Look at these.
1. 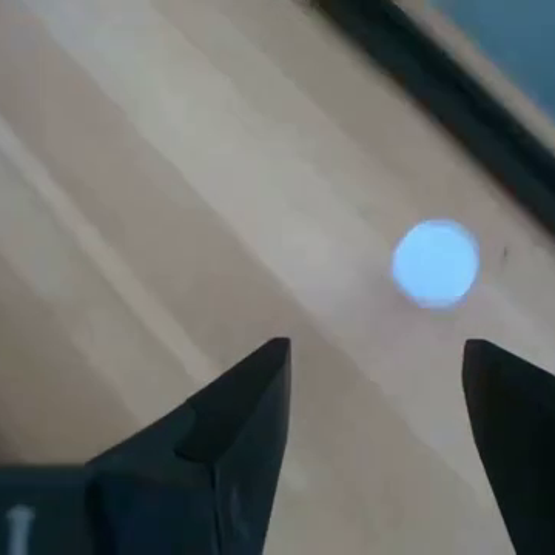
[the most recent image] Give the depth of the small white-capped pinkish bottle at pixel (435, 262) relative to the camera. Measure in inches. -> 6.4 inches.
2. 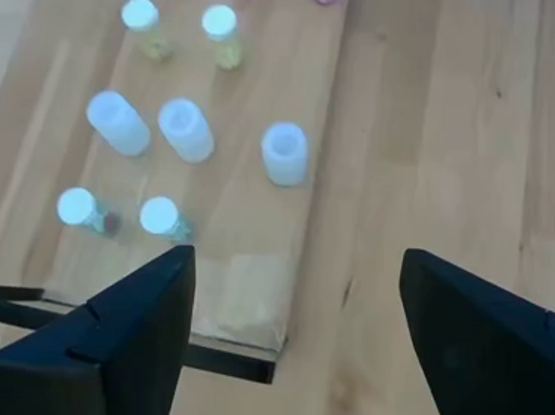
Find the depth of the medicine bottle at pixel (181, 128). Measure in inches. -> 14.0 inches.
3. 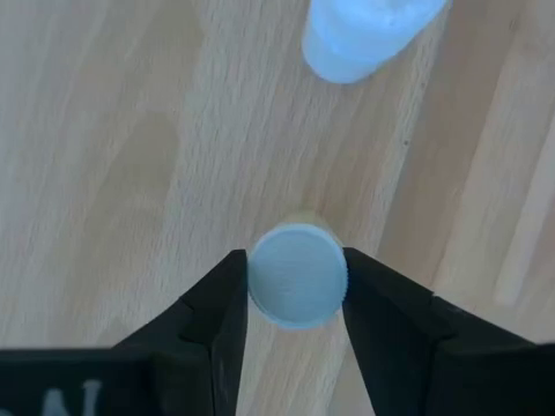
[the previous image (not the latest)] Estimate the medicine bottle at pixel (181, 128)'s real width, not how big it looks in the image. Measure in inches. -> 1.3 inches.
